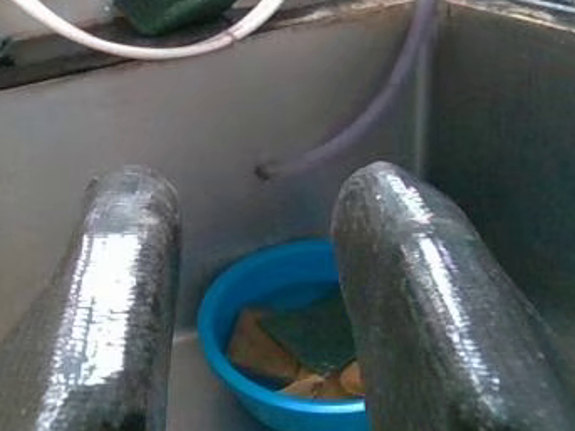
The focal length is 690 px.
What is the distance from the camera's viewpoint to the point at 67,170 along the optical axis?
1.292 ft

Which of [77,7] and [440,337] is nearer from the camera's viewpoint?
[440,337]

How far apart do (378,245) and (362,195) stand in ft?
0.037

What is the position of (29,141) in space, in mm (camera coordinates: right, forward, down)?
(-152, 375, -43)

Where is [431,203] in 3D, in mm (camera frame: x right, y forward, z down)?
(18, 85, -2)

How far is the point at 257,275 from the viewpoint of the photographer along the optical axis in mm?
477

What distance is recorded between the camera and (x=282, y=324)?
46.4cm

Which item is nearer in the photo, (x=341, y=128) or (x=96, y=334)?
(x=96, y=334)

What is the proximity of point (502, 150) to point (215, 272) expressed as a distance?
21.1 centimetres

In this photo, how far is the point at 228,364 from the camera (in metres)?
0.410

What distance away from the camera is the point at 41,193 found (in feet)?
1.282

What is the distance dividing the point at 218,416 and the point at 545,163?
0.834 ft

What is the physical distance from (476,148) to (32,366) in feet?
1.425

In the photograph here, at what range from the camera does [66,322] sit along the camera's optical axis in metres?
0.061

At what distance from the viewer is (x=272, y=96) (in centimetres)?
44.4

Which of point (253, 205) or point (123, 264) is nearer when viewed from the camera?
point (123, 264)

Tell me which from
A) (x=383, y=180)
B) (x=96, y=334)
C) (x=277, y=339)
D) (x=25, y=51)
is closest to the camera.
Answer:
(x=96, y=334)

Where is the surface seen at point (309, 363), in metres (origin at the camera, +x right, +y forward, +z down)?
(0.013, 0.434, 0.093)

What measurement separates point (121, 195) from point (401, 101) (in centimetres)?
43.0

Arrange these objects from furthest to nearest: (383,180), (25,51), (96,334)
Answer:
1. (25,51)
2. (383,180)
3. (96,334)

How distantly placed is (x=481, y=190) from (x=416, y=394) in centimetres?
41.8

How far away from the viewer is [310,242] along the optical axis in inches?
19.41

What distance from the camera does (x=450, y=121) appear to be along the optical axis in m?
0.476
